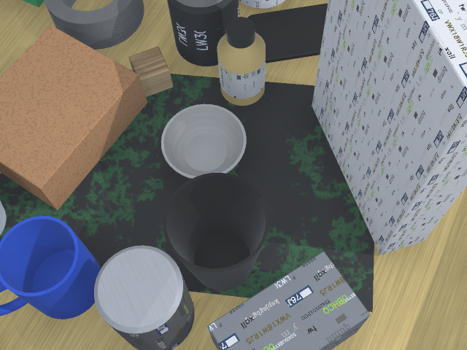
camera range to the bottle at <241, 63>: 0.623 metres
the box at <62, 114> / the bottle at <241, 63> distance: 0.195 metres
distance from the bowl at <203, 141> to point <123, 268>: 0.214 metres
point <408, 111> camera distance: 0.439 metres
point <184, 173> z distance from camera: 0.624 metres
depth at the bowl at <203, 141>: 0.670 metres
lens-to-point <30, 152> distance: 0.610 metres
